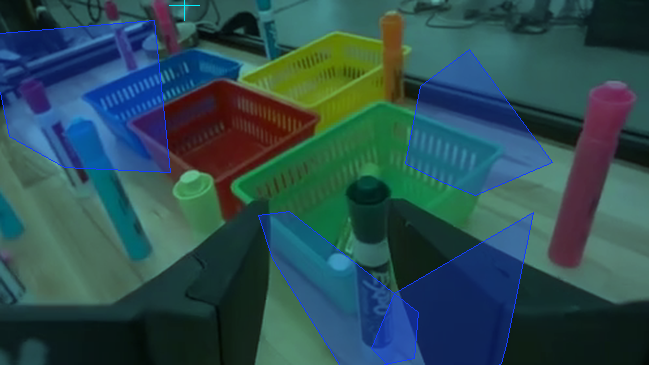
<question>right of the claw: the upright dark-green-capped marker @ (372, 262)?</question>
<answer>yes</answer>
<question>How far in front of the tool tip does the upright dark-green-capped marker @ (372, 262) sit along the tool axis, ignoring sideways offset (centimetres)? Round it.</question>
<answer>6</answer>
